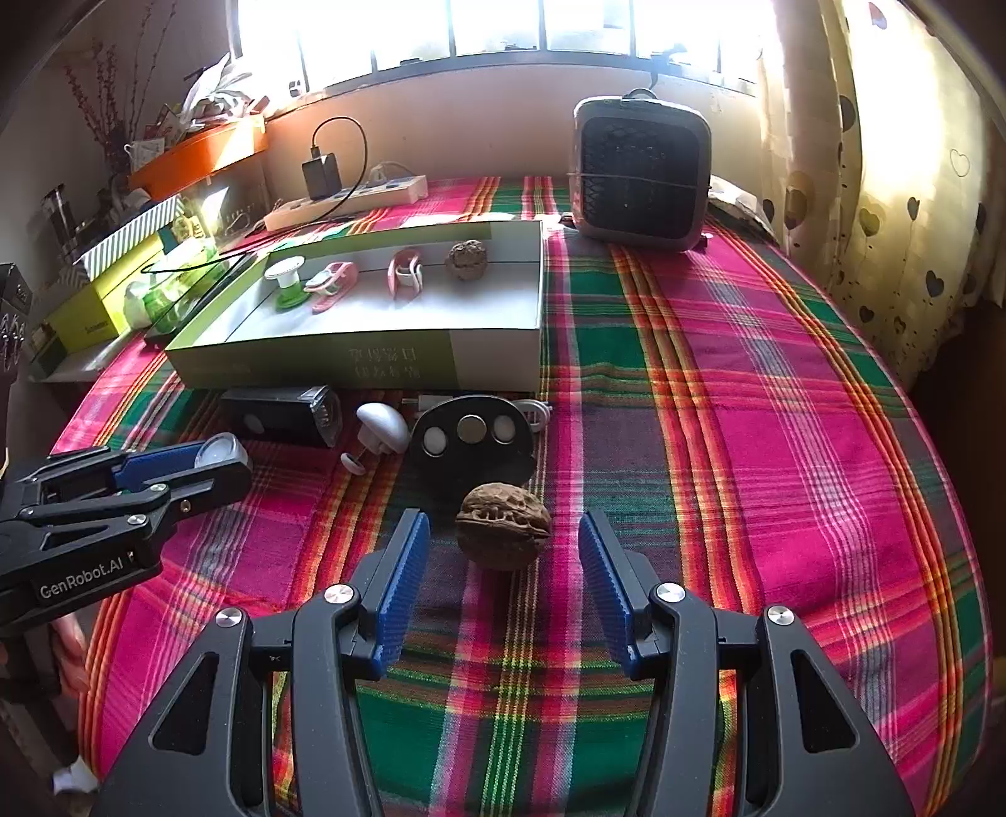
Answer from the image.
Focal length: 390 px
A grasp on the brown walnut at pixel (x=504, y=526) requires a jaw opening of about 1.1 inches.
Out of the brown walnut at pixel (x=504, y=526) and the small heater at pixel (x=641, y=151), the one further from the camera is the small heater.
